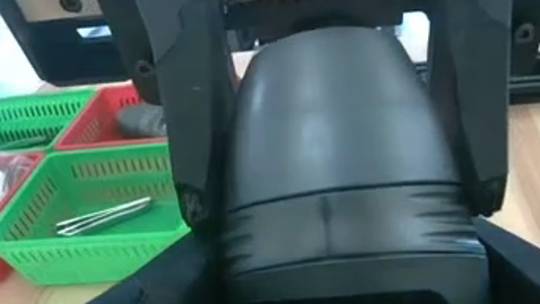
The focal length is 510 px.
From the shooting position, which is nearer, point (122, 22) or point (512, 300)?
point (512, 300)

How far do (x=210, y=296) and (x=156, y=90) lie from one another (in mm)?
78

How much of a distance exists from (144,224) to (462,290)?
1.298ft

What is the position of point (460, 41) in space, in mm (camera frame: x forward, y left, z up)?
(92, -35, 20)

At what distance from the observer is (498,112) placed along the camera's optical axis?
0.082 metres

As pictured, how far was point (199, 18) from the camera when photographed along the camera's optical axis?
10.5 cm

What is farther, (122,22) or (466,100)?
(122,22)

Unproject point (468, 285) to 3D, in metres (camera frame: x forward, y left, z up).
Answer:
(0.072, -0.029, -0.019)

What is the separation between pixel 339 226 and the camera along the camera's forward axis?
0.072m

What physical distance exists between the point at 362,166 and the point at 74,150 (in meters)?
0.419

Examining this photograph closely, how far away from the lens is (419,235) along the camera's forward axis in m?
0.071

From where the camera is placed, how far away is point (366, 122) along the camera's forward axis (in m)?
0.077

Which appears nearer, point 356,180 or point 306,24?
point 356,180

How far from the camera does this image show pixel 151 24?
107 millimetres

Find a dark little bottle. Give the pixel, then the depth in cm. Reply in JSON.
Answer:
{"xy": [334, 194], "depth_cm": 7.3}

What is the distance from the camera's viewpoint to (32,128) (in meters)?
0.585

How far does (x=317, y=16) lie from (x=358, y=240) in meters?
0.090

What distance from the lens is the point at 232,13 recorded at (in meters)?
0.145
